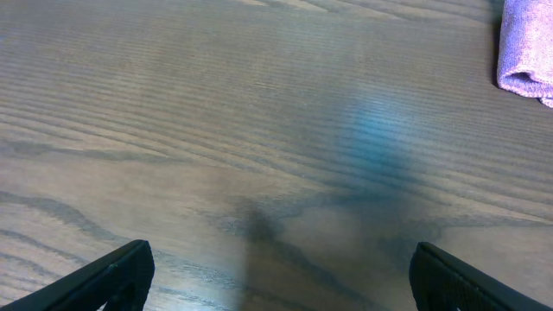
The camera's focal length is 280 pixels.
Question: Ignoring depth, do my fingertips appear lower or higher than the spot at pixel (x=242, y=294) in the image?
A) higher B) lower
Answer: A

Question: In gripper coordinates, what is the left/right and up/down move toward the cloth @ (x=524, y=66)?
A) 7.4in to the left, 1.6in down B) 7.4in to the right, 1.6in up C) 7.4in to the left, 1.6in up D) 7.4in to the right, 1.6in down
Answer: B

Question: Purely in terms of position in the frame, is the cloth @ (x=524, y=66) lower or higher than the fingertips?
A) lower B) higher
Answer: B

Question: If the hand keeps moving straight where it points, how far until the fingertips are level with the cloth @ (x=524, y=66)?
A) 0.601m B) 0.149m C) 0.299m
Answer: B

